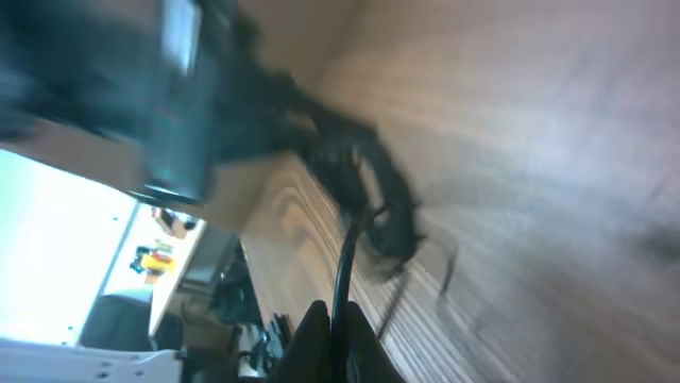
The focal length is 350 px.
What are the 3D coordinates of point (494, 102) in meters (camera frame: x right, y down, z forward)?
(0.162, -0.090, 0.352)

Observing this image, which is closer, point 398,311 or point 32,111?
point 32,111

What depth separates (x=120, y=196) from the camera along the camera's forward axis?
2.241 metres

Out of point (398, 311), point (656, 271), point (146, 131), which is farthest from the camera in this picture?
point (398, 311)

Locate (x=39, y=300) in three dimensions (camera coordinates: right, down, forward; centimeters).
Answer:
(-196.5, 72.7, 225.9)

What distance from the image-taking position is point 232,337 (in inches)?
105.50

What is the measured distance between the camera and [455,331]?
296 millimetres

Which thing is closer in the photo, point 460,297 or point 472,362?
point 472,362

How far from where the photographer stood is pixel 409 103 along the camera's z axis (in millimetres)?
478

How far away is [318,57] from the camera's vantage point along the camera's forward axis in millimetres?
821

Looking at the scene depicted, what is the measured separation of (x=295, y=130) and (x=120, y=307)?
8.635 feet

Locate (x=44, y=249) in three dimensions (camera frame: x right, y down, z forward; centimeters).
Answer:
(-186.8, 37.5, 217.8)

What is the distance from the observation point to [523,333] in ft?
0.822

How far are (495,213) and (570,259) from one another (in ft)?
0.240

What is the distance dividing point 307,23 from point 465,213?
0.638 metres

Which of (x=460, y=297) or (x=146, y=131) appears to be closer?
(x=146, y=131)

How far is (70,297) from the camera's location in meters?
2.322

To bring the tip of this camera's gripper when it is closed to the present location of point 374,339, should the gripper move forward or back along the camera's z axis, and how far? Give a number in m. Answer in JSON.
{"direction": "back", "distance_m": 0.025}

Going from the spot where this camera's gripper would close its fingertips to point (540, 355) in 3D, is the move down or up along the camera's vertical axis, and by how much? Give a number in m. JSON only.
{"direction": "down", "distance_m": 0.079}

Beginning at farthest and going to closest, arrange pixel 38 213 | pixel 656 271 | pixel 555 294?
pixel 38 213
pixel 555 294
pixel 656 271

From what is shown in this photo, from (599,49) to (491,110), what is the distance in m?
0.098

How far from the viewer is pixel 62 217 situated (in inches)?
84.93

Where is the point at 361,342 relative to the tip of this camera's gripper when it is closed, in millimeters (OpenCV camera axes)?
(5, -5, -27)

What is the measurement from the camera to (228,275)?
8.146 ft

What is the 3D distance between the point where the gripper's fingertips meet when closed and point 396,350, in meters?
0.281

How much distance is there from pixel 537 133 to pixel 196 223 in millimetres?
1931

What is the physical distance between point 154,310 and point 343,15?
212.8 cm
